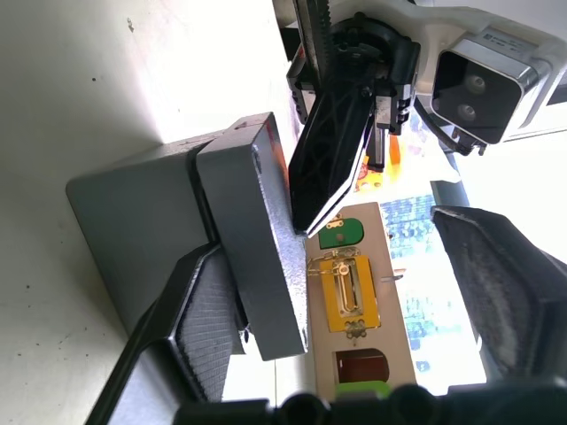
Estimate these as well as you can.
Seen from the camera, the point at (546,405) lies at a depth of 4.5 centimetres.
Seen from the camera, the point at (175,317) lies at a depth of 6.4 centimetres.
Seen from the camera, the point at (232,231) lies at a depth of 9.8 centimetres.
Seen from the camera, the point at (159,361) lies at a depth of 6.1 centimetres.
